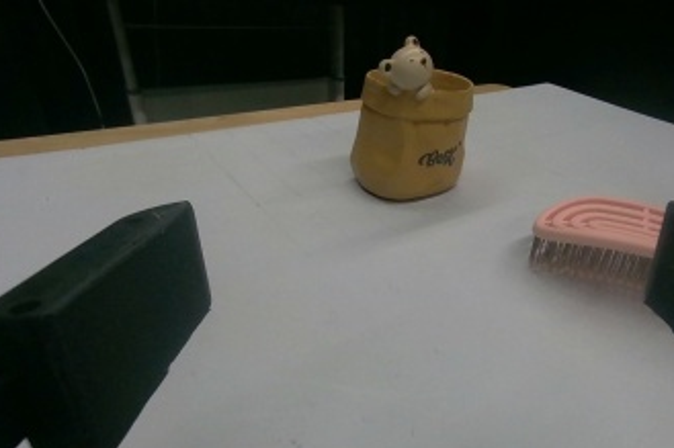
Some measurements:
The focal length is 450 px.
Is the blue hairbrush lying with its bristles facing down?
The bristles do face down, but the hairbrush is pink, not blue.
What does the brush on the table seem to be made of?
It seems to be made of plastic.
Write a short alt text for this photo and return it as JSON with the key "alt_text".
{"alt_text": "A tabletop seen between two dark gripper fingers, with a yellow pot decorated with a small animal figure and a pink hairbrush on the right."}
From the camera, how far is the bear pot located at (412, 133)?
11.4 inches
